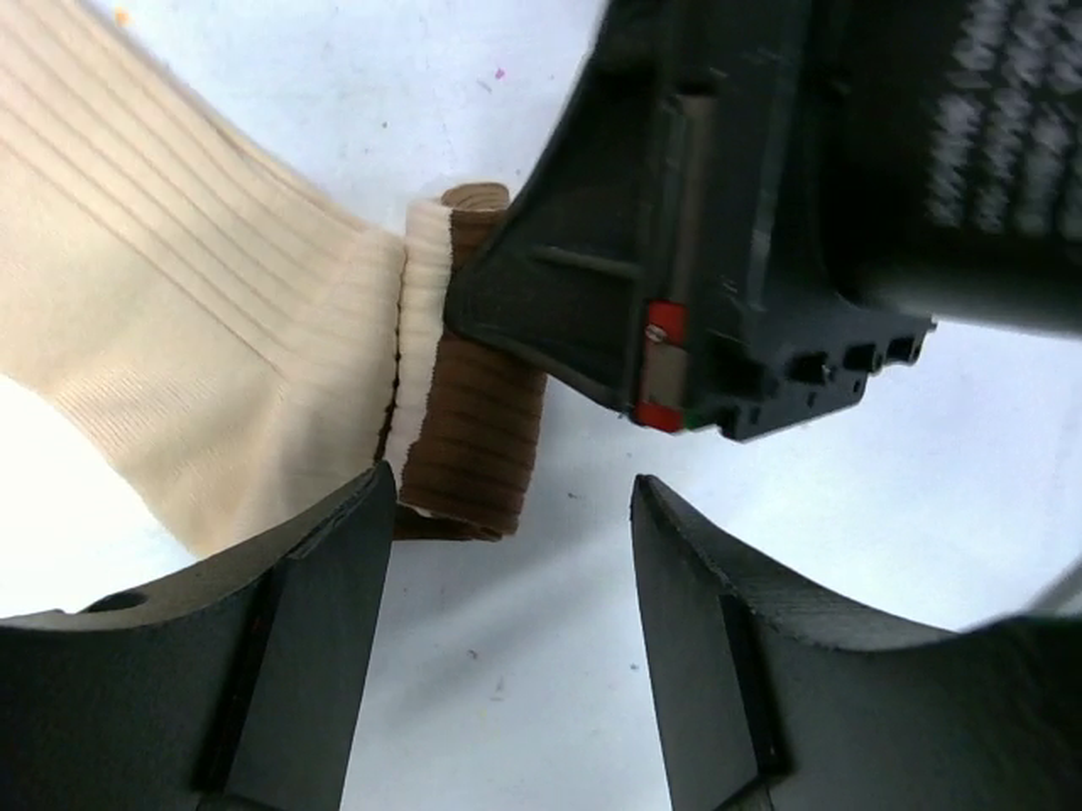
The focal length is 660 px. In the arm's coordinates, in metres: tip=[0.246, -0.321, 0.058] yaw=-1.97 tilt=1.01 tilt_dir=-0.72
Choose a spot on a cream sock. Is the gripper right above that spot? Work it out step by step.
Cream sock: pixel (196, 308)
Where the gripper would land: (481, 483)
Error right in the image ≈ -0.067 m
Error up in the image ≈ 0.042 m
Image right, in the arm's axes = (cos(yaw), sin(yaw)) = (cos(-1.97), sin(-1.97)) = (-0.389, -0.921)
Image up, in the arm's axes = (-sin(yaw), cos(yaw)) = (0.921, -0.389)
Move = error right × image right + error up × image up = -0.067 × (-0.389, -0.921) + 0.042 × (0.921, -0.389) = (0.065, 0.045) m
Target = tip + move = (0.246, -0.321) + (0.065, 0.045) = (0.311, -0.276) m
Distance to move = √(0.065² + 0.045²) = 0.079 m
Lined up (within 0.02 m)? 0.079 ≥ 0.02, so no
